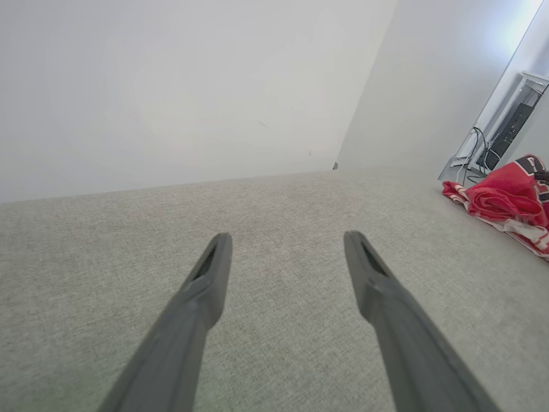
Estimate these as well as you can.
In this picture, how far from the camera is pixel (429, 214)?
Roughly 36.6 cm.
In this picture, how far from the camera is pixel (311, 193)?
Roughly 34.1 cm.
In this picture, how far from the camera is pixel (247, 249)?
Roughly 22.0 cm.
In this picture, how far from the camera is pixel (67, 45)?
Roughly 31.9 cm.
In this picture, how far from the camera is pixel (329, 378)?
Roughly 14.5 cm.
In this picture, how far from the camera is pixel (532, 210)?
Roughly 36.6 cm.
